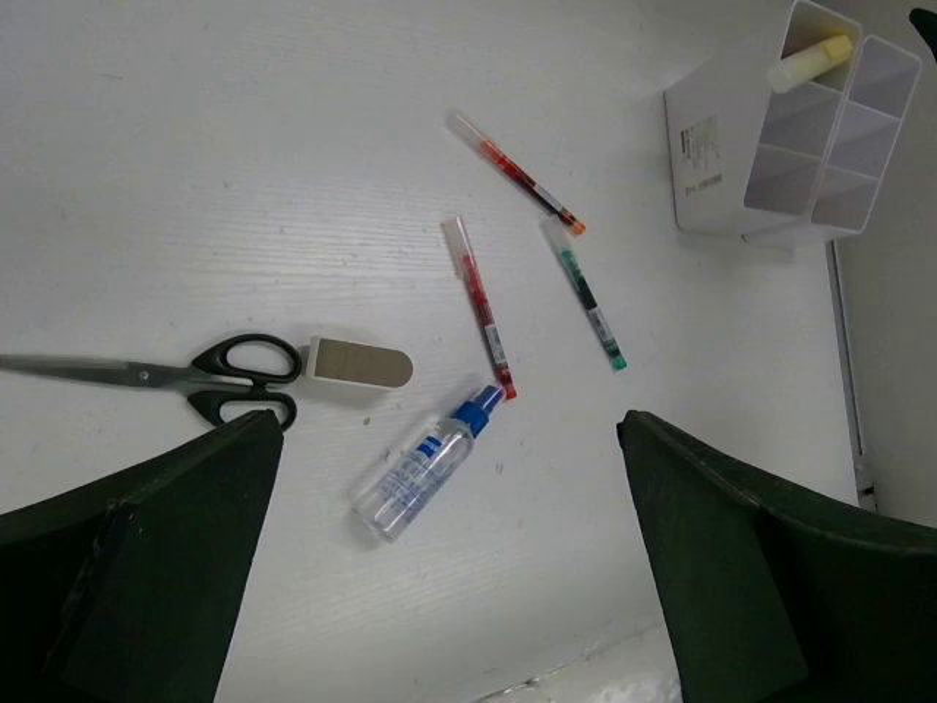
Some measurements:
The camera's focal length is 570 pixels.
**left/right distance from the fingertips to the green pen at pixel [554, 233]**
From here, 7.4 centimetres to the right.

**How far do I shift left or right to line up with the blue-capped bottle at pixel [396, 501]?**
4.2 centimetres to the left.

**Is the scissors at pixel [199, 380] inside 60 centimetres of the manipulator's finger tips? (Y/N)**
Y

**What is the depth gap between the gripper fingertips and the green pen at pixel [554, 233], along the approach direction only?**
About 29.4 centimetres.

**How far forward until the jaws are level with the blue-capped bottle at pixel [396, 501]?**
It's 7.7 centimetres.

